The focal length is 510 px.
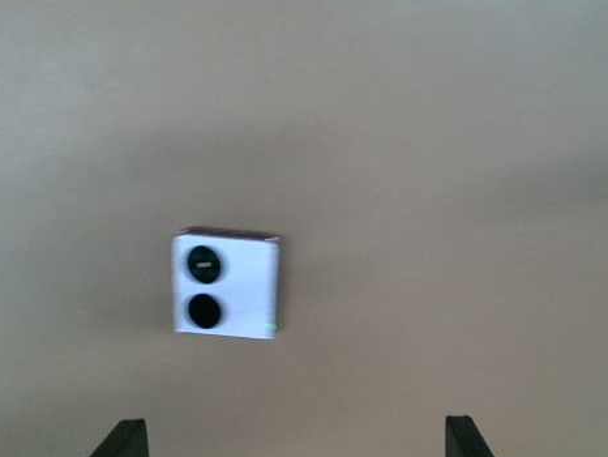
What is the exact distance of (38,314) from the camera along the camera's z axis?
16.61 inches

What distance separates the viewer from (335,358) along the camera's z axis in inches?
16.43

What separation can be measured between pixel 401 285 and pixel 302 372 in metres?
0.115

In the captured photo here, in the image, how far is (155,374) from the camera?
1.428 ft

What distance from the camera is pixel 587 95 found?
33.6 cm

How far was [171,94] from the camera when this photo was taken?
1.174ft

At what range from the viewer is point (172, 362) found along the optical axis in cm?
43.0

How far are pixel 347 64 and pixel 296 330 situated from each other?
0.686 feet

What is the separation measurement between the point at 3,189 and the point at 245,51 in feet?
0.694

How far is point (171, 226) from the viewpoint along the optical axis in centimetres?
38.9

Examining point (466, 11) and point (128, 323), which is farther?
point (128, 323)

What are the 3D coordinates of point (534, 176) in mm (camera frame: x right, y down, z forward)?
(166, -37, 356)

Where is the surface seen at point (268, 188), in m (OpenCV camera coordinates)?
(-0.026, -0.029, 0.374)

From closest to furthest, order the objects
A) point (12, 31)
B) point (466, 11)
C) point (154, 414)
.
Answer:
point (466, 11) < point (12, 31) < point (154, 414)

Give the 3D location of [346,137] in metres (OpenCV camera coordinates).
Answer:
(0.030, -0.064, 0.358)

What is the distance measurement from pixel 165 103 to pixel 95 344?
0.693ft

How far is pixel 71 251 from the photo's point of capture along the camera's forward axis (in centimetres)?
40.2

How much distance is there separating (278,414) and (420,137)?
0.264 metres

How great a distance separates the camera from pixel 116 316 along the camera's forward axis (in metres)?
0.419

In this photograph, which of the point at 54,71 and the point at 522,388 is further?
the point at 522,388

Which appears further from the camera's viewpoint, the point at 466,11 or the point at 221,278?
the point at 221,278

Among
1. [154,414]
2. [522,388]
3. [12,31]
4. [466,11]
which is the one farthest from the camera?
[154,414]

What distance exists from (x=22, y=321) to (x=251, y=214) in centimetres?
21.6
